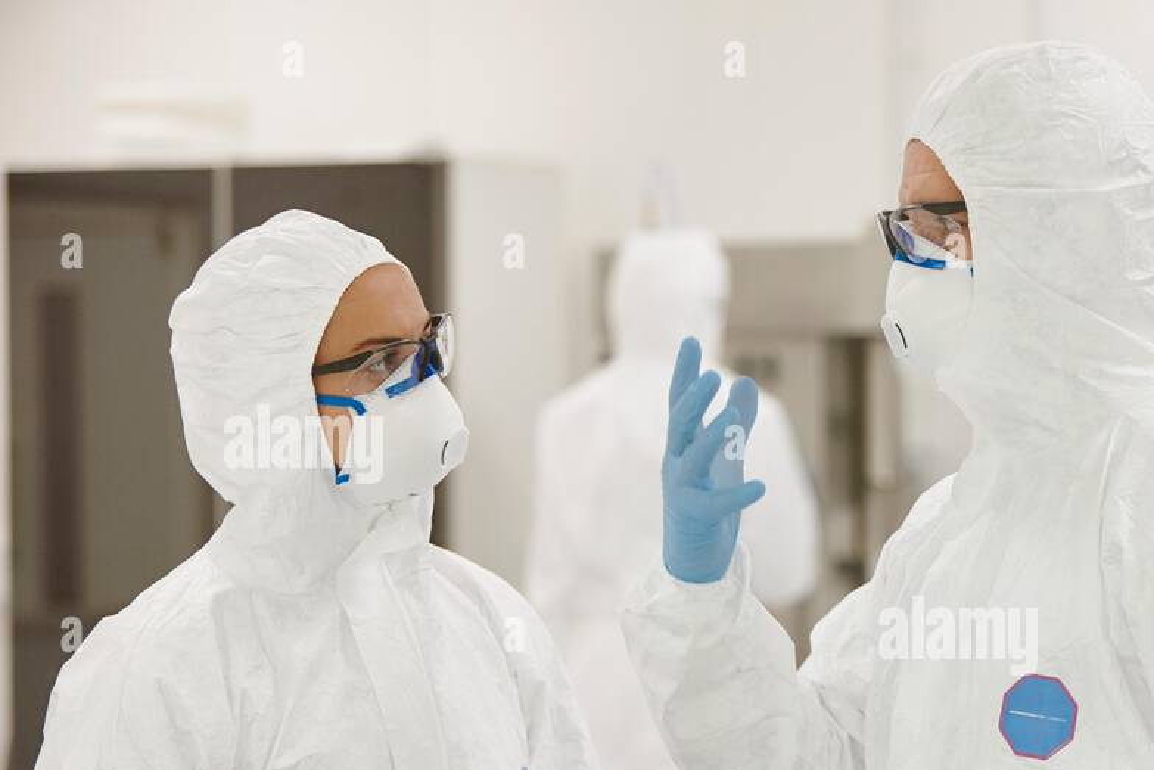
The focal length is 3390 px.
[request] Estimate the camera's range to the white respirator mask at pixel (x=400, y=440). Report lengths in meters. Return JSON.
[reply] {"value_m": 2.45}
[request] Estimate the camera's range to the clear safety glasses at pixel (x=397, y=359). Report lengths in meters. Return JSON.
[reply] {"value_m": 2.47}
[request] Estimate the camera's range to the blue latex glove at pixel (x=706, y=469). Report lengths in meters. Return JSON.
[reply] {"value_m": 2.36}
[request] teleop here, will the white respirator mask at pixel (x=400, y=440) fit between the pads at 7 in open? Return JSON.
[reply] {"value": true}
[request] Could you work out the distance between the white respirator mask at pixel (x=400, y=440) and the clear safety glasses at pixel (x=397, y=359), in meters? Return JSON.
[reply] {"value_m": 0.06}
